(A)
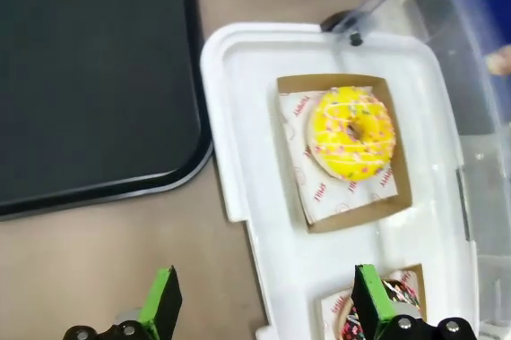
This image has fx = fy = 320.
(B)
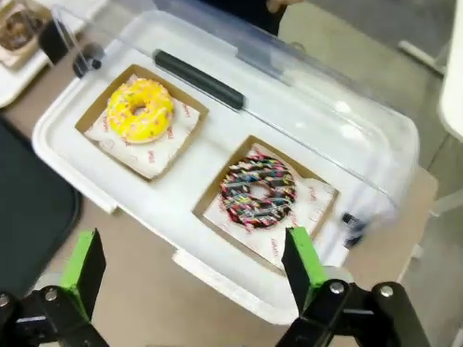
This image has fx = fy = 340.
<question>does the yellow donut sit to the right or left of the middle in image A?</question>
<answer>right</answer>
